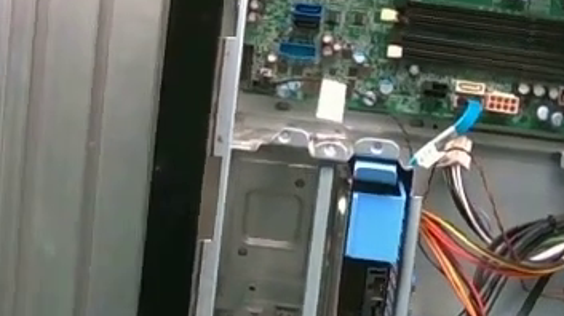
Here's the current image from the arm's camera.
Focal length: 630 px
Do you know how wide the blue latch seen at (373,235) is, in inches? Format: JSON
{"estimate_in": 0.9}
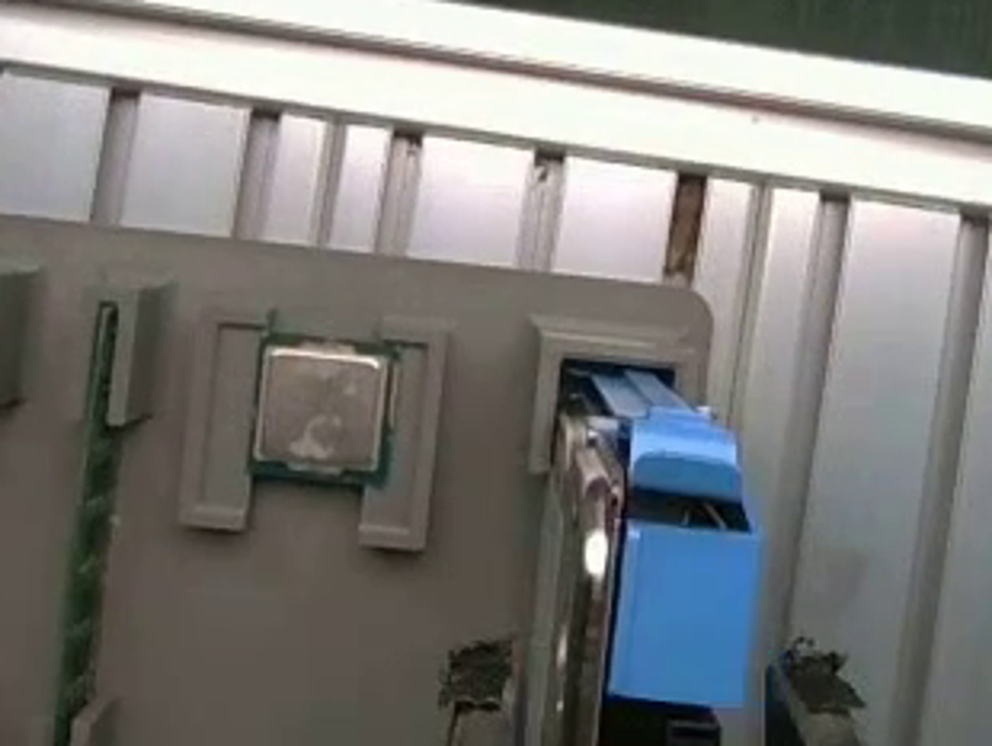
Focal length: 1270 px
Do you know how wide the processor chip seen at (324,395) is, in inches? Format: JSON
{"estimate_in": 1.3}
